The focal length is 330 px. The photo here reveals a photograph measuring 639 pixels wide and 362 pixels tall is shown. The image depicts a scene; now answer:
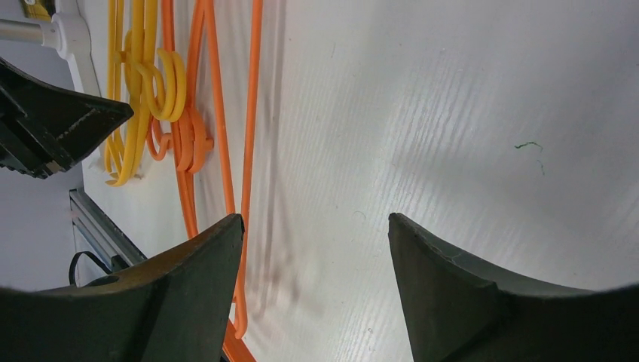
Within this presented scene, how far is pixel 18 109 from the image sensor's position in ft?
0.742

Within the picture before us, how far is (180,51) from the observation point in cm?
30.8

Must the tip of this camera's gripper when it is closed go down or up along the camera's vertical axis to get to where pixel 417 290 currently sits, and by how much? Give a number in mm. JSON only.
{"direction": "down", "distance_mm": 19}

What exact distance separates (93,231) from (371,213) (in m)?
0.588

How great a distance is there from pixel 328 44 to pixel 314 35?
0.043ft

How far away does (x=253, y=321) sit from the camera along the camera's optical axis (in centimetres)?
32.4

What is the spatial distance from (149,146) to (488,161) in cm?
33.1

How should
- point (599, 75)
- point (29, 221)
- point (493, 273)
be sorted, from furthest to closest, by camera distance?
1. point (29, 221)
2. point (599, 75)
3. point (493, 273)

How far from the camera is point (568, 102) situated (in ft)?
0.456

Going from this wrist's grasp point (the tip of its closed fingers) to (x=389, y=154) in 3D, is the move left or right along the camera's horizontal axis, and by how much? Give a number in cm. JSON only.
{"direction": "right", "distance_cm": 4.5}

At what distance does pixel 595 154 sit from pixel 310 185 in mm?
162

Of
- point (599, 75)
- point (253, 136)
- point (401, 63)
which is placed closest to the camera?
point (599, 75)

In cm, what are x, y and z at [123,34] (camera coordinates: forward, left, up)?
(35.2, 21.2, 16.1)

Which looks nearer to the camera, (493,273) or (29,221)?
(493,273)

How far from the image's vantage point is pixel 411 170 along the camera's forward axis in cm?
18.9

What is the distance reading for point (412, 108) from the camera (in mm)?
181

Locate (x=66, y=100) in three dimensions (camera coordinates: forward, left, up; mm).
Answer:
(254, 198, 64)

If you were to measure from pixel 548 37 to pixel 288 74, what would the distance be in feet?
0.499

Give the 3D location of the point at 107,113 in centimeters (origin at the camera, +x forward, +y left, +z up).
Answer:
(28.4, 18.5, 6.0)

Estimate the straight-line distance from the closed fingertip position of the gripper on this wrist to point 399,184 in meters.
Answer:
0.070

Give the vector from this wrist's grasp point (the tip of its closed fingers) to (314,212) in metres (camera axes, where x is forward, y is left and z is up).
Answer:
(0.093, 0.001, -0.006)

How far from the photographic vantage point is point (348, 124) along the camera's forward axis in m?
0.209

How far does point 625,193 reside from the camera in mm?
133

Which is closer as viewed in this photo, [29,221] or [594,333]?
[594,333]

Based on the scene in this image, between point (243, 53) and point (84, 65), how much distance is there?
0.317m

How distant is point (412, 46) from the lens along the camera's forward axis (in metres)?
0.175

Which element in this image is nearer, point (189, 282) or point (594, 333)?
point (594, 333)
